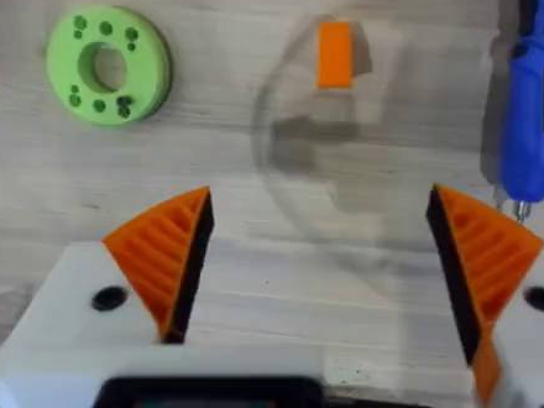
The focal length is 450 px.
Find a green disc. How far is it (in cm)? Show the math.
Location: (99, 26)
Endpoints: (47, 66), (170, 66)
Span in the image = 170 - 47 = 123 px
Actual span ≈ 9.1 cm
Distance = focal length × actual span / span in the image = 450 × 9.1 / 123 = 33.3 cm
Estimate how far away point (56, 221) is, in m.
0.395
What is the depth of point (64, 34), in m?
0.331
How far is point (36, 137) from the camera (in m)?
0.375
